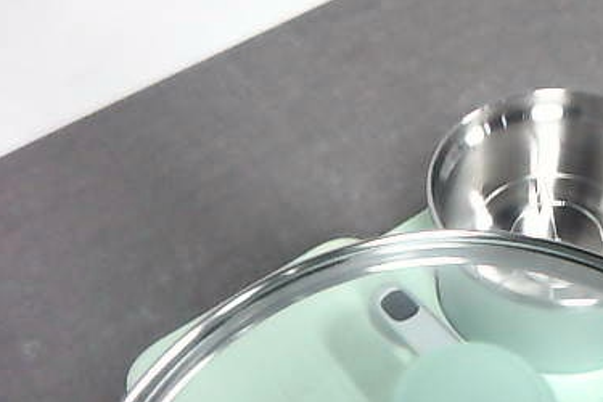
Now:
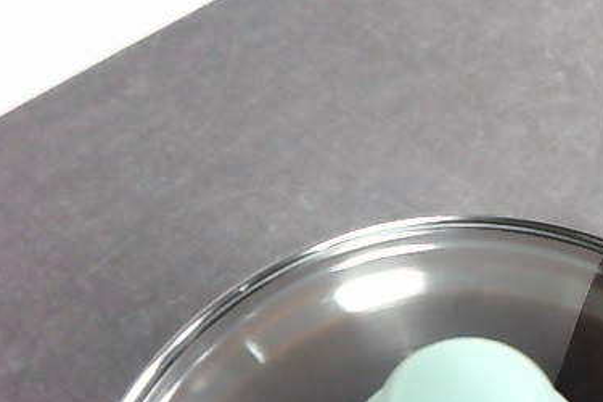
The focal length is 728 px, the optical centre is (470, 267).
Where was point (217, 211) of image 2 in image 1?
[432, 84]
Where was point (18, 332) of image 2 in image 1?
[326, 132]
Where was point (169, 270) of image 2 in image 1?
[405, 112]
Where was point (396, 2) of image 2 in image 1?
out of view
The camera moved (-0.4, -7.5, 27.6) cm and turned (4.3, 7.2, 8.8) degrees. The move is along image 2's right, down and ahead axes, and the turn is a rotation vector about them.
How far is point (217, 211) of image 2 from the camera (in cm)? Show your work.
Match in image 1: (432, 84)
Lens distortion: small
Corrected for the turn = (432, 84) rotated by (-4.3, -7.2, -8.8) degrees = (317, 153)
Disparity in x = 317 - 217 = 100 px
Pixels from centre = 317 - 470 = -153 px
Depth = (focal length * move right - pixels from centre * move ahead) / disparity = (728 * (-0.4) - (-153) * 27.6) / 100 = (-291.2 - (-4222.8)) / 100 = 3931.6 / 100 = 39.3 cm
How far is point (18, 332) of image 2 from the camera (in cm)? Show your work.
Match in image 1: (326, 132)
Lens distortion: small
Corrected for the turn = (326, 132) rotated by (-4.3, -7.2, -8.8) degrees = (215, 215)
Disparity in x = 215 - 18 = 197 px
Pixels from centre = 215 - 470 = -255 px
Depth = (focal length * move right - pixels from centre * move ahead) / disparity = (728 * (-0.4) - (-255) * 27.6) / 197 = (-291.2 - (-7038)) / 197 = 6746.8 / 197 = 34.2 cm
